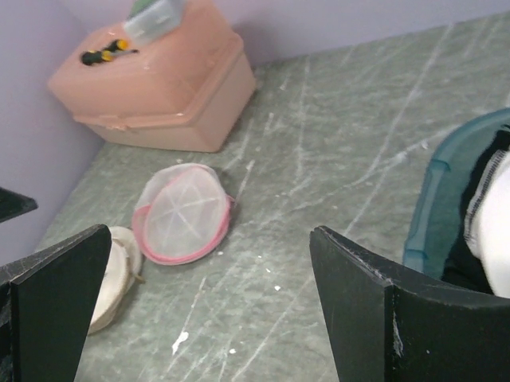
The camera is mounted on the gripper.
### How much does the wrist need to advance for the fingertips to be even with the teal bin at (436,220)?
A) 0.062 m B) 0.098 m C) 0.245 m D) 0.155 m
B) 0.098 m

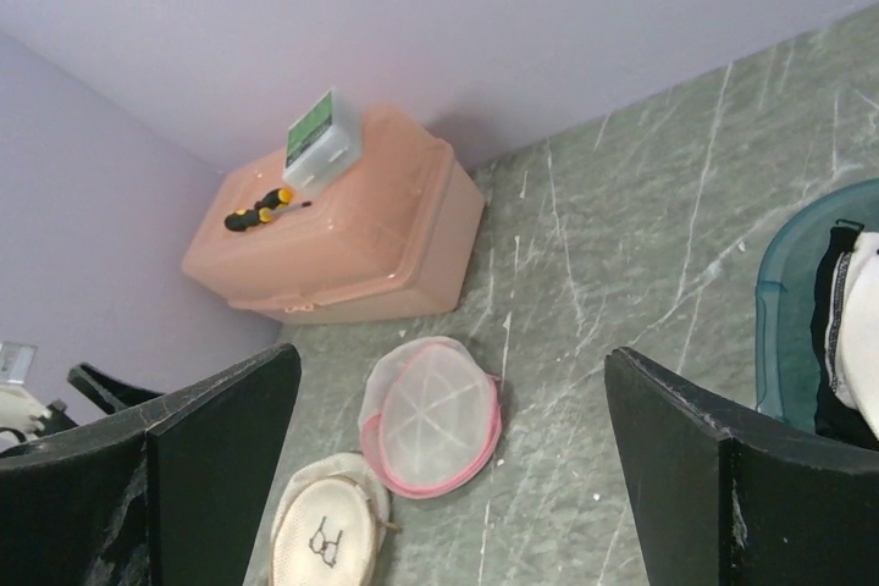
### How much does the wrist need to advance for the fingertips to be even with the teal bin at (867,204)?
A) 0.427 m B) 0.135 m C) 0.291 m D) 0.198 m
D) 0.198 m

